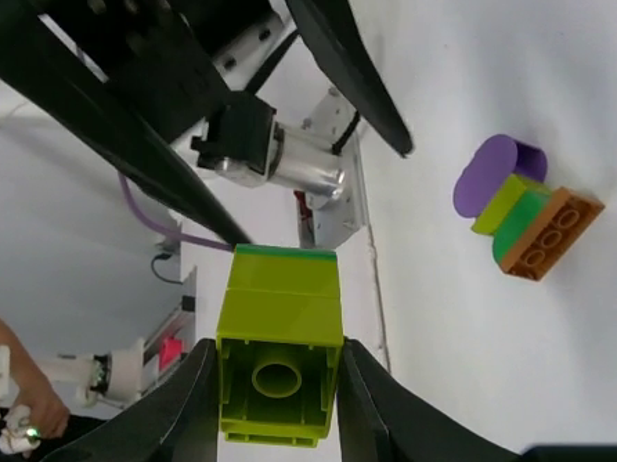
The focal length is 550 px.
Comparing the point at x=213, y=134 with the point at x=473, y=392, the object at greater depth is the point at x=213, y=134.
The estimated depth of the point at x=172, y=302 from the camera is 169 cm.
Of the point at x=51, y=176 and the point at x=20, y=14, the one in front from the camera's view is the point at x=20, y=14.
The camera's distance to the point at x=364, y=179 comes out to 58 cm.
Measured from the camera, the point at x=325, y=58 is 22 cm away.
